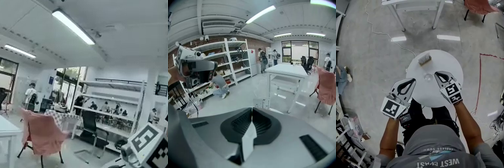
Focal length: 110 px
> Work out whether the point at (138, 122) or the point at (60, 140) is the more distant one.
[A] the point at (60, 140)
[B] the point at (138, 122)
B
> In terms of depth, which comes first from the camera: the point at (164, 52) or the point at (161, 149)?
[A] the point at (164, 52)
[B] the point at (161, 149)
B
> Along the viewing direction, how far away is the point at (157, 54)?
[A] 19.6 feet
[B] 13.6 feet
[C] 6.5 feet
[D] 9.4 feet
D
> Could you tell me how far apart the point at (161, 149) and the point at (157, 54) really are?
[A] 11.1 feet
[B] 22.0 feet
A
